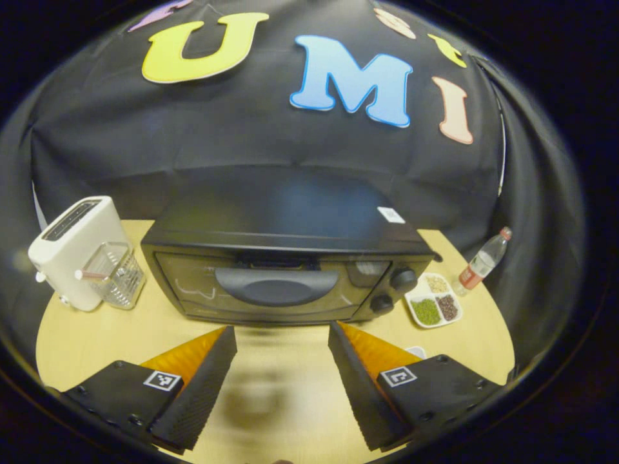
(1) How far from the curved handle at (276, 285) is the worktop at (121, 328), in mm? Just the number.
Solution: 325
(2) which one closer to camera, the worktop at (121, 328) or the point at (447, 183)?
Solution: worktop at (121, 328)
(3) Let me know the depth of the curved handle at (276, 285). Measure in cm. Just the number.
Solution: 18.3
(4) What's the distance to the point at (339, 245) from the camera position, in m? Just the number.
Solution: 0.206
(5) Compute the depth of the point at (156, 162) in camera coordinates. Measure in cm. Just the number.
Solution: 40.9
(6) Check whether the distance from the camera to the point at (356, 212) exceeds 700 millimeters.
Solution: No.
